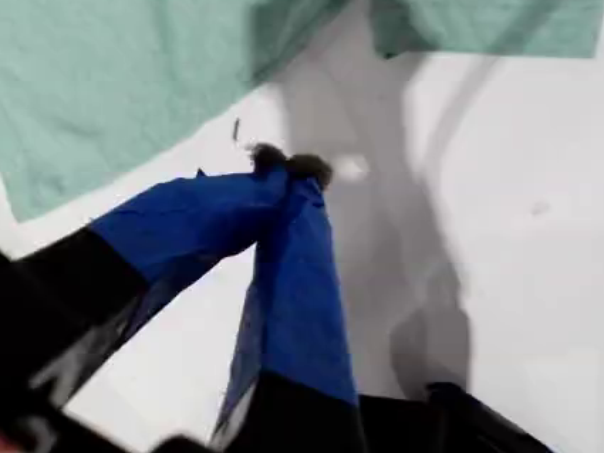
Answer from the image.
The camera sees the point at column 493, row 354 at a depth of 32.4 centimeters.
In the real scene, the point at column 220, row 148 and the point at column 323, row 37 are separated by 7.0 centimeters, point to point.
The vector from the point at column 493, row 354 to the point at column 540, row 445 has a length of 4.9 centimeters.
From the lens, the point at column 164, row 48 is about 31.1 centimeters away.
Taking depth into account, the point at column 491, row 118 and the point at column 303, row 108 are 7.8 centimeters apart.
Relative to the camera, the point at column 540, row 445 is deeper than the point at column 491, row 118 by 4.4 centimeters.
